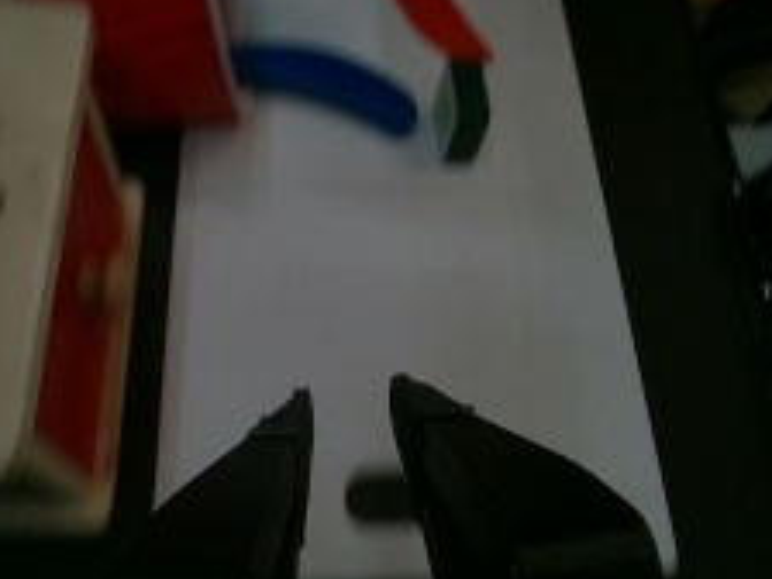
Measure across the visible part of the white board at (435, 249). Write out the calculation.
Physical size ≈ 24.6 cm
Edge pixels: (177, 249), (611, 249)
Size in the image = 611 - 177 = 434 px
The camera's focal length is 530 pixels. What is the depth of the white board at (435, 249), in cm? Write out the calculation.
Depth = focal length × physical size / size in the image = 530 × 24.6 / 434 = 30.0 cm
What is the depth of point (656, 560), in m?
0.072
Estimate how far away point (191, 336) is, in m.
0.271
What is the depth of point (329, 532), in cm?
23.8
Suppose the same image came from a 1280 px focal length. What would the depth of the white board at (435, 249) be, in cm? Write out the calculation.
Depth = focal length × physical size / size in the image = 1280 × 24.6 / 434 = 72.6 cm
